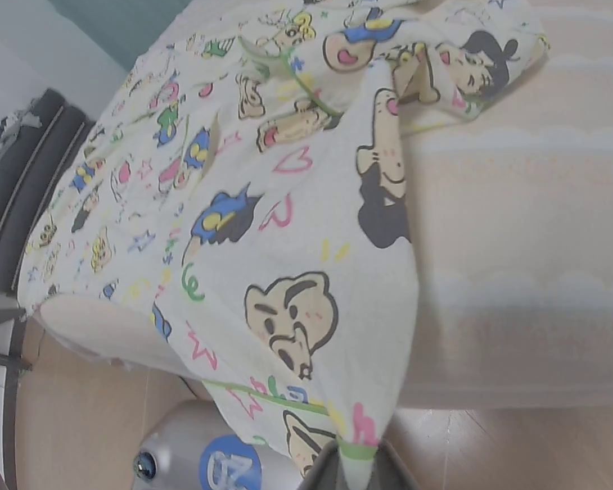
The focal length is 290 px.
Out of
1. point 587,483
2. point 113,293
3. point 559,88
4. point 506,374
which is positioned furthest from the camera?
point 587,483

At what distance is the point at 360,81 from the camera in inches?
5.93

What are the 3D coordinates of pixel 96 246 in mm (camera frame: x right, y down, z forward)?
(-198, -4, 249)

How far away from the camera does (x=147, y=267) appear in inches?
7.48

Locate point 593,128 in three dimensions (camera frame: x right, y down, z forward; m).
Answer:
(0.141, -0.067, 0.102)

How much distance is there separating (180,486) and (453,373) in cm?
39.8

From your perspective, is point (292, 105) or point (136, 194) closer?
point (292, 105)

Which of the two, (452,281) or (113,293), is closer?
(452,281)

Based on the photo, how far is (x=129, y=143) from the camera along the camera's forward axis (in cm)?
30.7

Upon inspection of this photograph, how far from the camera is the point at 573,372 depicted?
8.3 cm

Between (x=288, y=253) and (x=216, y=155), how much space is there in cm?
13.0

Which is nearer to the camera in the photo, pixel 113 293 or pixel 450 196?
pixel 450 196

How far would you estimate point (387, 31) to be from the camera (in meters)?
0.132

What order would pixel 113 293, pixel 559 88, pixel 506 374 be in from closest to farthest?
pixel 506 374, pixel 559 88, pixel 113 293

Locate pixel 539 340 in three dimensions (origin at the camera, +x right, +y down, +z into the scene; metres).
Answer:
(0.092, 0.036, 0.088)

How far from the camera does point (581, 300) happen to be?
81 mm

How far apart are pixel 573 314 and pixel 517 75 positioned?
0.127 m

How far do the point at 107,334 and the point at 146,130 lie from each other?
0.212 meters

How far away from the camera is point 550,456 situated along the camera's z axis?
29.2 centimetres

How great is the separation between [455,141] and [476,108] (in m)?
0.022

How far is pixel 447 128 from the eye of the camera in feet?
0.445

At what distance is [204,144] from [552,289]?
0.231m

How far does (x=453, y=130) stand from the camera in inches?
5.29
